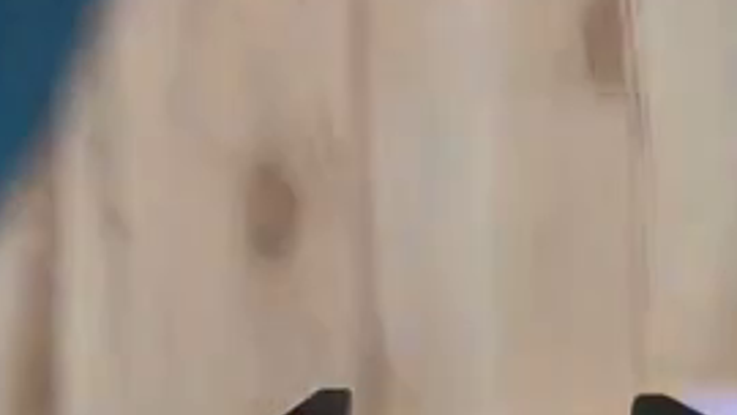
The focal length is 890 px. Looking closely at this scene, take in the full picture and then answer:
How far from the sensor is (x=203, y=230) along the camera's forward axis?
287 millimetres

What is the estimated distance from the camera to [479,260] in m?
0.282

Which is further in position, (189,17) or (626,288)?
(189,17)

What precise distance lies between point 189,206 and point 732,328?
179mm

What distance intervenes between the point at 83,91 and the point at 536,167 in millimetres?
149

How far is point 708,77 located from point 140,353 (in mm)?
205

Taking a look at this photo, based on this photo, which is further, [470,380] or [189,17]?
[189,17]

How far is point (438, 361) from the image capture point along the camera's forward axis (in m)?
0.275

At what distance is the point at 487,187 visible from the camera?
287 mm

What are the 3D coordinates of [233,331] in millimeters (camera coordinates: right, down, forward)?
(-42, 39, 280)

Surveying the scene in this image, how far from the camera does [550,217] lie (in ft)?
0.931

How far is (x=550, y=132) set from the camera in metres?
0.290

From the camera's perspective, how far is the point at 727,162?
0.936 feet

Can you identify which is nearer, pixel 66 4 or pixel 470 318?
pixel 470 318

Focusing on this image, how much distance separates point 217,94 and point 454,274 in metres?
0.097

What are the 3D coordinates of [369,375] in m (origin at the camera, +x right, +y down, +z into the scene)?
(0.001, 0.053, 0.275)

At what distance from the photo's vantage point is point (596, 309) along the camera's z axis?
0.277 m

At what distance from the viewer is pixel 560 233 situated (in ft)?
0.927

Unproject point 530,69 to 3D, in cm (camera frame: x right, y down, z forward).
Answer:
(5.4, -4.5, 29.5)

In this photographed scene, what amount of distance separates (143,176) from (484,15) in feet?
0.406

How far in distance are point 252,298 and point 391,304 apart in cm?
4.4
